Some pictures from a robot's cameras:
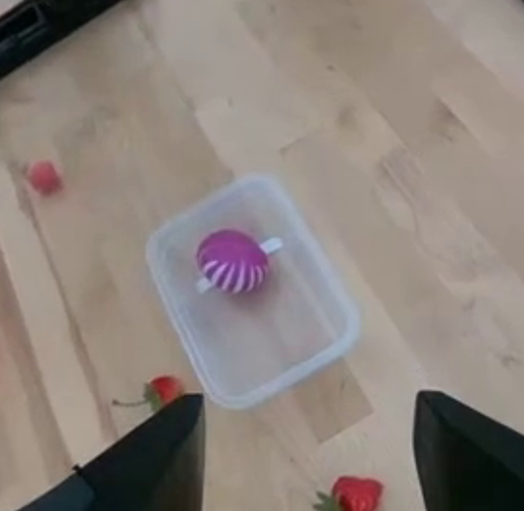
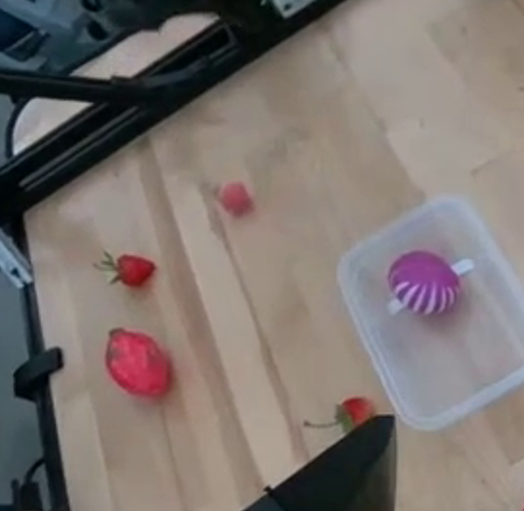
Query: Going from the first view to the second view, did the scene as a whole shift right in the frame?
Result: Yes.
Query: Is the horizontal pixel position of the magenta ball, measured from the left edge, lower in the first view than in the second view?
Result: Yes.
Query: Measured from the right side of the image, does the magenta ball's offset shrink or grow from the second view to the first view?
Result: Grow.
